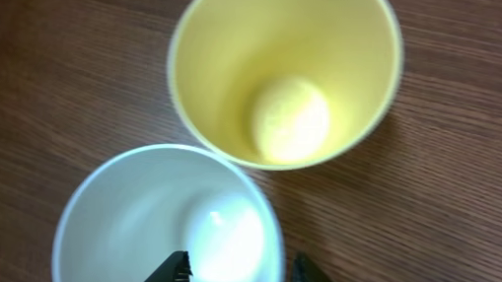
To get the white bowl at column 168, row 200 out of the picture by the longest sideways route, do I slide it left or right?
right

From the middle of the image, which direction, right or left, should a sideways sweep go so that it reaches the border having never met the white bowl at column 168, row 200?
right

